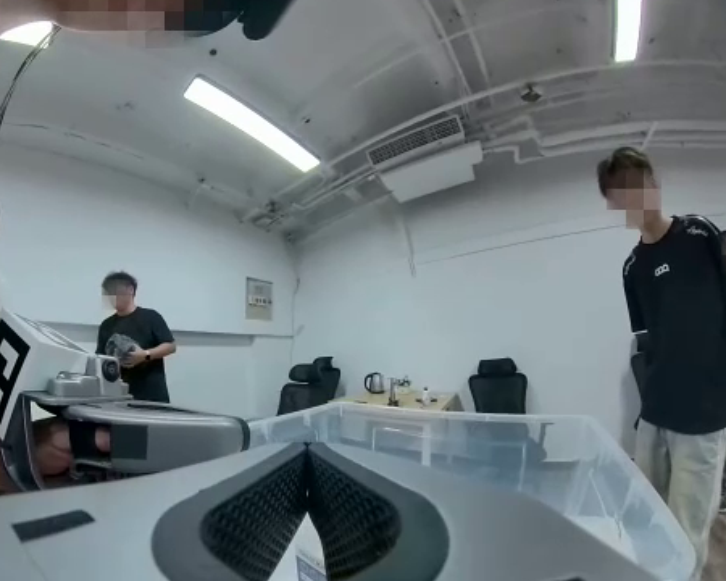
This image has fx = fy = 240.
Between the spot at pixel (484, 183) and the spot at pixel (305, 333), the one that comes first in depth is the spot at pixel (484, 183).
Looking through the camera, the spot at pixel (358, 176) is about 8.4 feet away.
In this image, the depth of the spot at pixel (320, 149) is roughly 8.1 feet.
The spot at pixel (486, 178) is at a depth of 8.2 feet.
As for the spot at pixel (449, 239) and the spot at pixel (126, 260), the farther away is the spot at pixel (449, 239).
